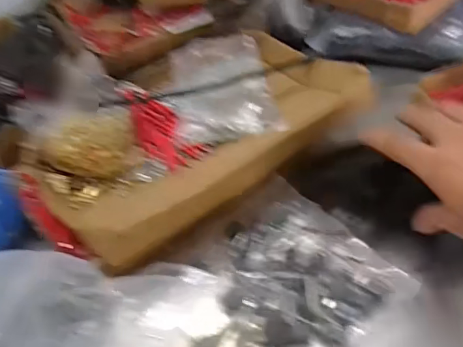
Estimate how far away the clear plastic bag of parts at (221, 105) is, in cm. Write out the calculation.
Endpoints: (197, 39), (233, 141)
Real size ~ 12.2 cm
Size in pixels = sqrt((233 - 197)**2 + (141 - 39)**2) = 108 px
Focal length ~ 470 px
Distance = focal length * real size / size in pixels = 470 * 12.2 / 108 = 53.1 cm
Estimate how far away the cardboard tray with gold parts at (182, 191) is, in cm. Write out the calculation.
Endpoints: (76, 236), (366, 67)
Real size ~ 35.7 cm
Size in pixels = sqrt((366 - 76)**2 + (236 - 67)**2) = 336 px
Distance = focal length * real size / size in pixels = 470 * 35.7 / 336 = 49.9 cm
